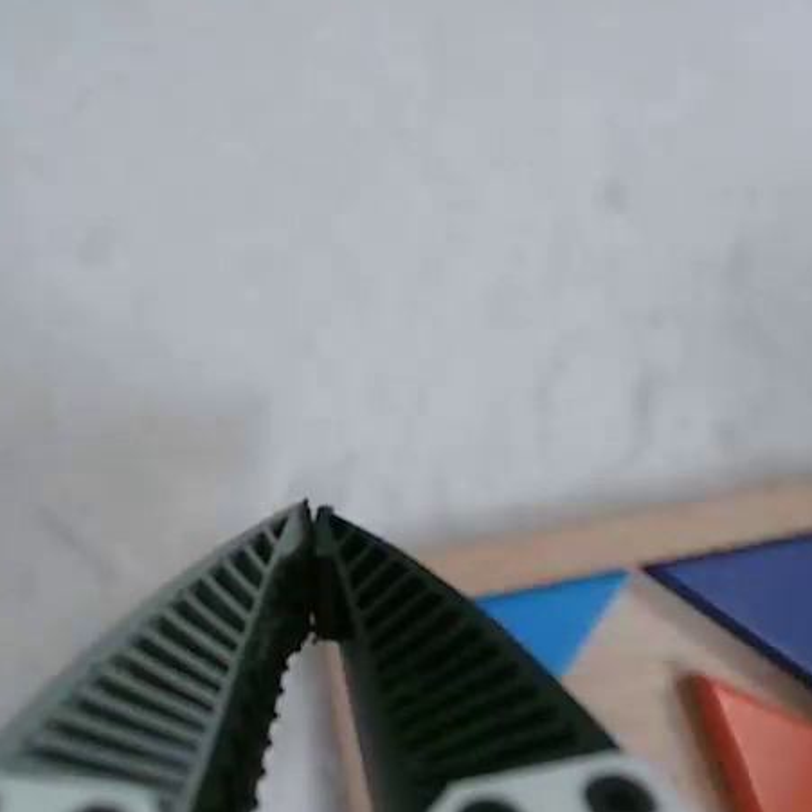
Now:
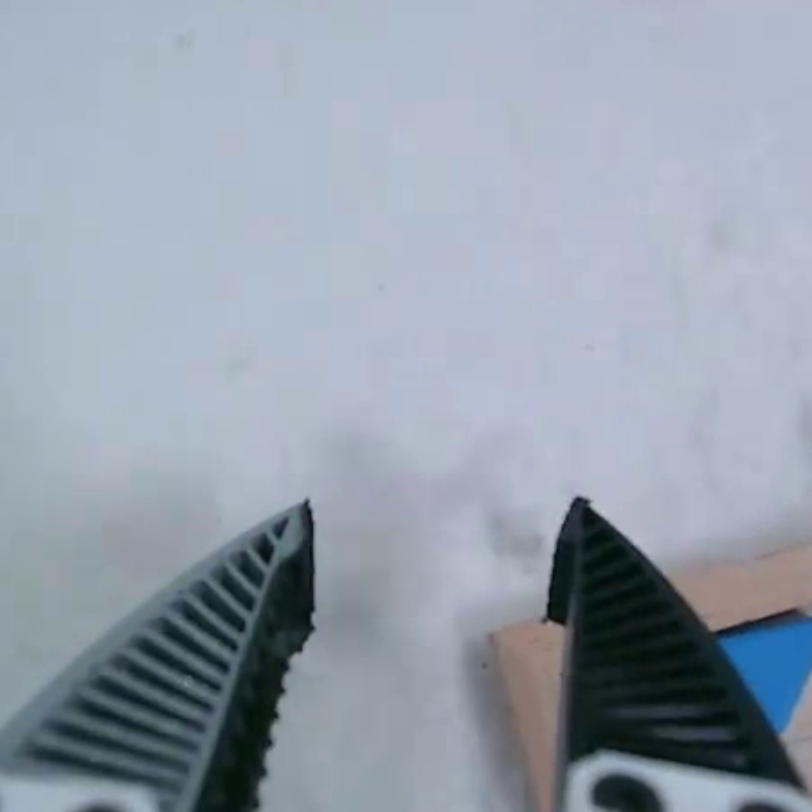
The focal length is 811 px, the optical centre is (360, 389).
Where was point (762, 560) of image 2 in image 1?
[577, 526]
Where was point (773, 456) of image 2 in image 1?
[606, 426]
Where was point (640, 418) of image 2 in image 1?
[494, 377]
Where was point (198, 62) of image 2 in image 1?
out of view
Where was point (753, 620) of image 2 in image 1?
[559, 578]
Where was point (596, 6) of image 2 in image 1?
out of view
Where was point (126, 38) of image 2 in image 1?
out of view
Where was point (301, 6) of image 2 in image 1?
out of view
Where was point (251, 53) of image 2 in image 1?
out of view
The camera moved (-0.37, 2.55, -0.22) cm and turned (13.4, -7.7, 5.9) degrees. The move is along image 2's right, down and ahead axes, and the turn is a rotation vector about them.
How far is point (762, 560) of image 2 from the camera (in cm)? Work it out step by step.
In image 1: (577, 526)
Lens distortion: small
With the camera's turn undone = (577, 526) rotated by (-13.4, 7.7, -5.9) degrees = (745, 713)
Parallax in y = 713 − 560 = 153 px
Pixels from centre = 713 − 389 = 324 px
Depth = (focal length × move down − pixels from centre × move ahead) ÷ parallax = (811 × 2.55 − 324 × (-0.22)) ÷ 153 = (2068.05 − (-71.28)) ÷ 153 = 2139.33 ÷ 153 = 14.0 cm
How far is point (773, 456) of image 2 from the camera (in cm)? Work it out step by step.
In image 1: (606, 426)
Lens distortion: small
With the camera's turn undone = (606, 426) rotated by (-13.4, 7.7, -5.9) degrees = (756, 595)
Parallax in y = 595 − 456 = 139 px
Pixels from centre = 595 − 389 = 206 px
Depth = (focal length × move down − pixels from centre × move ahead) ÷ parallax = (811 × 2.55 − 206 × (-0.22)) ÷ 139 = (2068.05 − (-45.32)) ÷ 139 = 2113.37 ÷ 139 = 15.2 cm
